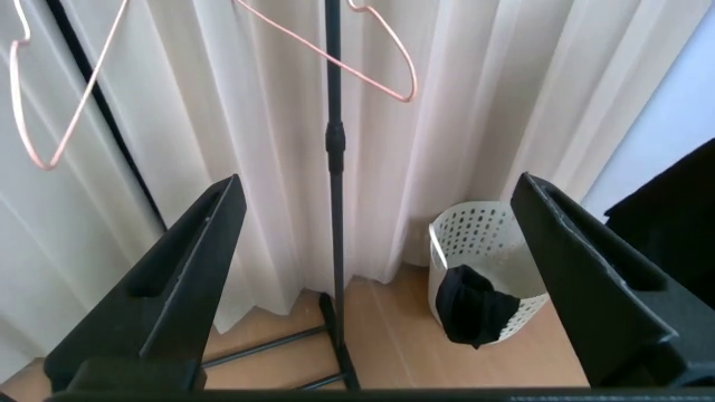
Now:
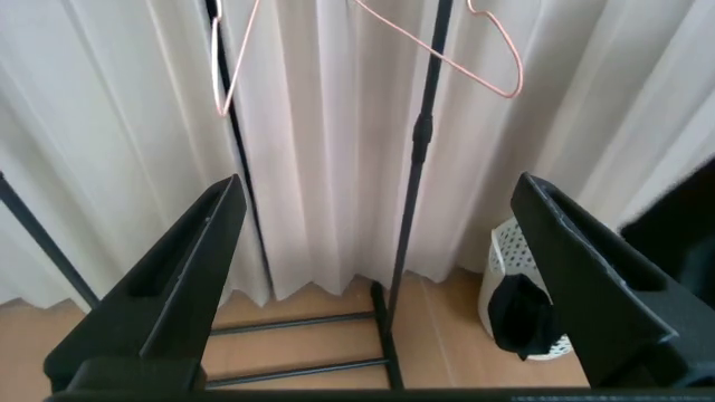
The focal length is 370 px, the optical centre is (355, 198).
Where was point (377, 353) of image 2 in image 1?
[334, 368]
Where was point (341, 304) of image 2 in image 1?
[290, 323]
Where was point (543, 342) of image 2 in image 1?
[492, 328]
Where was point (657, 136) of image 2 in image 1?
[567, 114]
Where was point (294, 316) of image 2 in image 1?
[241, 346]
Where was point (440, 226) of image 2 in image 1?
[379, 228]
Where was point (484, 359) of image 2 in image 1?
[440, 353]
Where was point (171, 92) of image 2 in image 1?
[43, 126]
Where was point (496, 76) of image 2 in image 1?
[407, 72]
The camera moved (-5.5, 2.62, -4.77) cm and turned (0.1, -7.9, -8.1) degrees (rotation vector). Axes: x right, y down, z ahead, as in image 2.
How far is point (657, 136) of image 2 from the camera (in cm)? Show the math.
Match in image 1: (567, 114)
Lens distortion: small
With the camera's turn undone = (567, 114) rotated by (-0.1, 7.9, 8.1) degrees = (652, 144)
Parallax in y = 144 − 136 = 8 px, too small to triangulate
Estimated depth ≈ 95.8 cm
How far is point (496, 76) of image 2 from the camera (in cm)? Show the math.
Match in image 1: (407, 72)
Lens distortion: small
With the camera's turn undone = (407, 72) rotated by (-0.1, 7.9, 8.1) degrees = (478, 81)
Parallax in x = 478 − 496 = -18 px
Pixels from centre = 478 − 355 = 123 px
Depth = (focal length × move right − pixels from centre × move ahead) / parallax = (370 × (-5.5) − 123 × (-4.77)) / (-18) = (-2035 − (-586.71)) / (-18) = -1448.29 / (-18) = 80.5 cm
